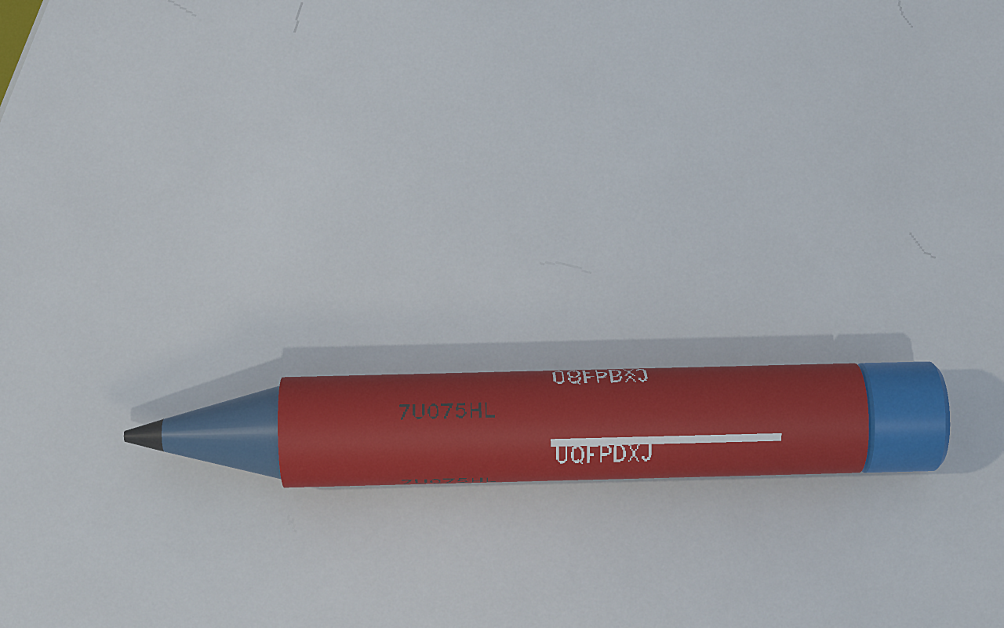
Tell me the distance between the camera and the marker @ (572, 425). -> approximately 29.1 cm
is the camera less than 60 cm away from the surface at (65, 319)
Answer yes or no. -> yes
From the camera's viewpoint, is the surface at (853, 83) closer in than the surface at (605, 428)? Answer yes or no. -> no
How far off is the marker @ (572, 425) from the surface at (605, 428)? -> approximately 0.5 cm
